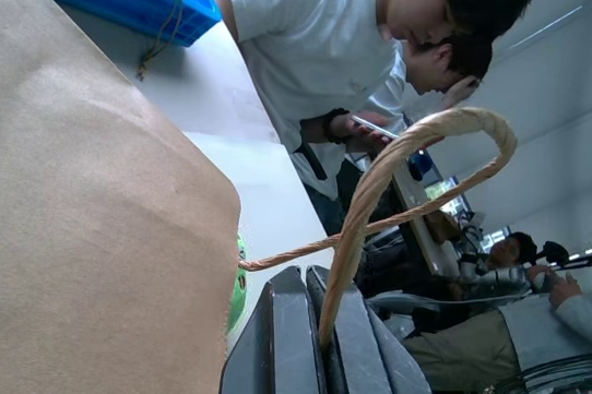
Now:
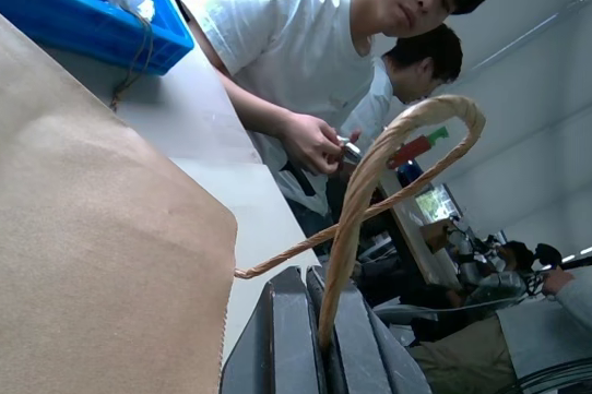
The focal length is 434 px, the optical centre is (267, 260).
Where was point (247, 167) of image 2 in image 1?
[265, 146]
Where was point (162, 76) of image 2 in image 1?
[187, 48]
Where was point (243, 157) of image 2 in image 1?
[261, 136]
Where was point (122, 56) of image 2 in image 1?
[150, 25]
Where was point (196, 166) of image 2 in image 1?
[214, 142]
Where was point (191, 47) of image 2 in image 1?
[218, 20]
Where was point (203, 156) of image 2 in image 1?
[224, 132]
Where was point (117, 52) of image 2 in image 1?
[145, 21]
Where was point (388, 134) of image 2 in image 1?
moved
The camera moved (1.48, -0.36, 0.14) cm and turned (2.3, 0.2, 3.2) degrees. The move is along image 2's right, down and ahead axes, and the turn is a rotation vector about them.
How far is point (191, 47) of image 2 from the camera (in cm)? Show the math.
Same point in image 1: (218, 20)
Lens distortion: small
Without the rotation = (218, 20) rotated by (-2.3, -0.2, -3.2) degrees = (205, 45)
Shift in x = 205 - 191 = 14 px
Pixels from centre = 205 - 267 = -62 px
Depth = (focal length * move right - pixels from centre * move ahead) / shift = (434 * 1.48 - (-62) * 0.14) / 14 = (642.32 - (-8.68)) / 14 = 651 / 14 = 46.5 cm
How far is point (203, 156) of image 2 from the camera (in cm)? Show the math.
Same point in image 1: (224, 132)
Lens distortion: small
Without the rotation = (224, 132) rotated by (-2.3, -0.2, -3.2) degrees = (216, 153)
Shift in x = 216 - 203 = 13 px
Pixels from centre = 216 - 267 = -51 px
Depth = (focal length * move right - pixels from centre * move ahead) / shift = (434 * 1.48 - (-51) * 0.14) / 13 = (642.32 - (-7.14)) / 13 = 649.46 / 13 = 50.0 cm
